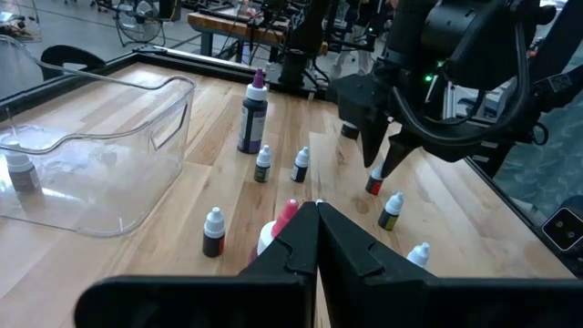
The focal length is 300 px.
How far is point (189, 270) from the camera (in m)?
0.245
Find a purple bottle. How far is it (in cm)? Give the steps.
Position in the image: (253, 110)
Edge pixels: (247, 152), (260, 68)
Apparent size = sqrt((260 - 247)^2 + (152 - 68)^2) = 85 px
True size ≈ 11.8 cm
Distance = focal length * true size / apparent size = 300 * 11.8 / 85 = 41.6 cm
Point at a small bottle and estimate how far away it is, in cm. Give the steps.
Position in the image: (389, 215)
Edge pixels: (383, 228), (400, 192)
Apparent size = sqrt((400 - 383)^2 + (228 - 192)^2) = 40 px
True size ≈ 4.7 cm
Distance = focal length * true size / apparent size = 300 * 4.7 / 40 = 35.2 cm
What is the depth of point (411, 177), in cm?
47.1
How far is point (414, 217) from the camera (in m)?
0.378
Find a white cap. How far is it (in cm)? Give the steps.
Position in the image: (215, 218)
Edge pixels: (214, 207), (214, 238)
Apparent size = 238 - 207 = 31 px
True size ≈ 2.6 cm
Distance = focal length * true size / apparent size = 300 * 2.6 / 31 = 25.2 cm
